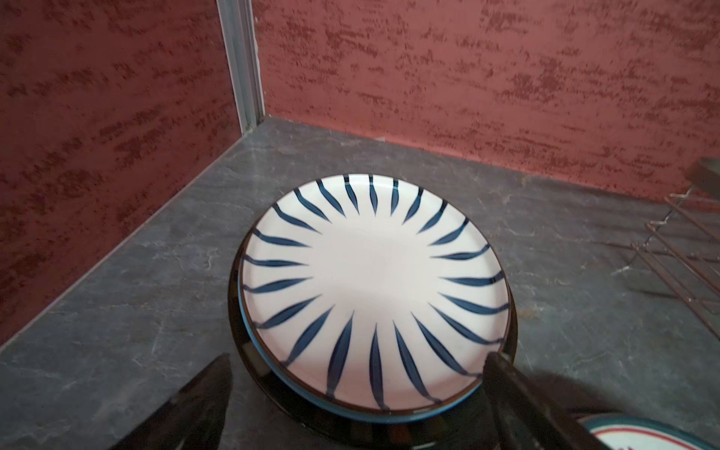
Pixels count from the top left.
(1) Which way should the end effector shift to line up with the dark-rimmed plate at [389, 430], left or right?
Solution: right
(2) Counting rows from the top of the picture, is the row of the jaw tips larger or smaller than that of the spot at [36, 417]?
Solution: smaller
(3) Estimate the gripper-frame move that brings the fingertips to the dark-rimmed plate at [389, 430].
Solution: right: 18 mm, down: 67 mm and forward: 14 mm
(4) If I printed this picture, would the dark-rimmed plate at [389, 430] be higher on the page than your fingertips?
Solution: no
